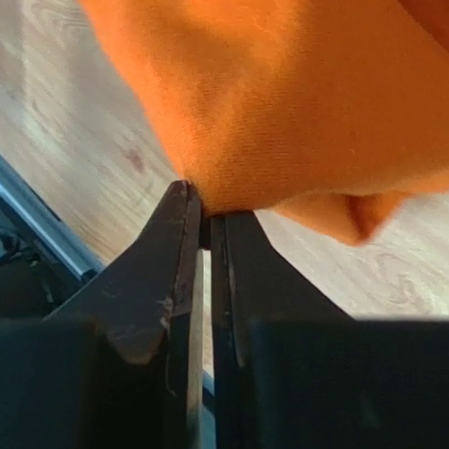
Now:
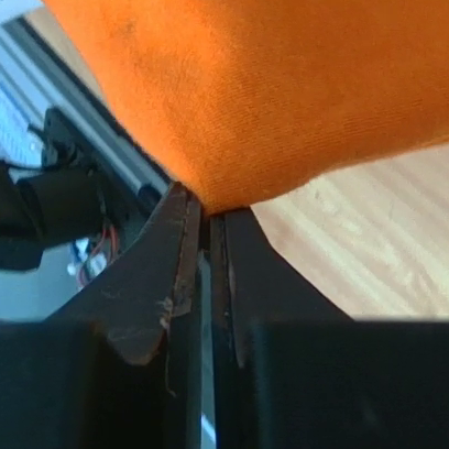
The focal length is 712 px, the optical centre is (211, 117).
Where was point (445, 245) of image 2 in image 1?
hidden
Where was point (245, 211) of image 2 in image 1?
on the gripper
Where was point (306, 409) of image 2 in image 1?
on the gripper
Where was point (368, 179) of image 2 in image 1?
hidden
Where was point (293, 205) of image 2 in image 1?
hidden
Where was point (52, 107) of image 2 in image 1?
out of view
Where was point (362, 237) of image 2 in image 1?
hidden
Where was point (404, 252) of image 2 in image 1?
hidden
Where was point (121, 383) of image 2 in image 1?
on the gripper
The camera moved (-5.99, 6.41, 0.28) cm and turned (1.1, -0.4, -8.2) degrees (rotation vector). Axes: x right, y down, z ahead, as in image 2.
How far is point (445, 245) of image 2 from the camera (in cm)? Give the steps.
Same point in image 1: hidden, so can't triangulate
Estimated depth ≈ 33.4 cm
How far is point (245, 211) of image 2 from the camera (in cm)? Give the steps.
Same point in image 1: it moves with the camera, so can't triangulate
Estimated depth ≈ 12.6 cm
